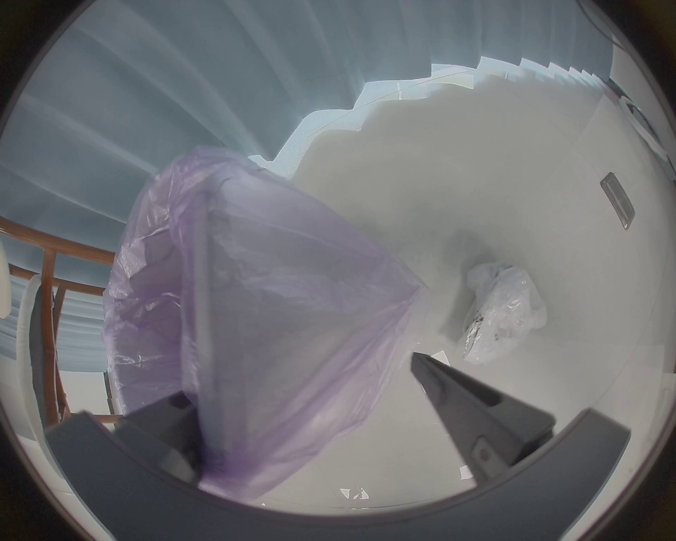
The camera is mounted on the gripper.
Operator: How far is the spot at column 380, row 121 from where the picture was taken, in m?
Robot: 0.333 metres.
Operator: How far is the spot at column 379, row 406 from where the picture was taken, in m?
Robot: 0.234 metres.
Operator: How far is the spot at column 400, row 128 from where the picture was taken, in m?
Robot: 0.313 metres.
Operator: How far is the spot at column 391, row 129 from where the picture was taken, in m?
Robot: 0.320 metres.
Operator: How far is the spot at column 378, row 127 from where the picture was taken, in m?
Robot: 0.332 metres.
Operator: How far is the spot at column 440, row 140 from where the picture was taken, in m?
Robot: 0.277 metres.
